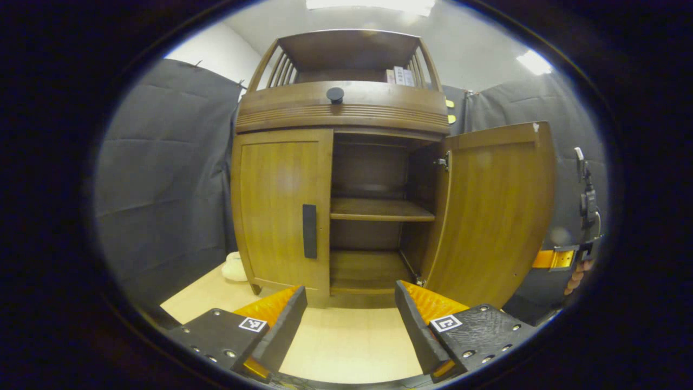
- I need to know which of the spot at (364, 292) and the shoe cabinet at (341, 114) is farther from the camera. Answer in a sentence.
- The spot at (364, 292), it's more distant.
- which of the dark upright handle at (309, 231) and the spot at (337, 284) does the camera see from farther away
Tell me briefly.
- the spot at (337, 284)
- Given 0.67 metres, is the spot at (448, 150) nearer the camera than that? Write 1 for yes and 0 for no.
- 1
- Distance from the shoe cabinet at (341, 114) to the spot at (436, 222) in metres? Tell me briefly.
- Estimated: 0.404 metres.
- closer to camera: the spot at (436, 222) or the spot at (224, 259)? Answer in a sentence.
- Pretty sure it's the spot at (436, 222).
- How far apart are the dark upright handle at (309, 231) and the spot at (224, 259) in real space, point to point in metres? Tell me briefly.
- Approximately 1.169 metres.
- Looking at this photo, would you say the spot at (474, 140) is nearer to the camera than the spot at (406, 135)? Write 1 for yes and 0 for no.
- 1
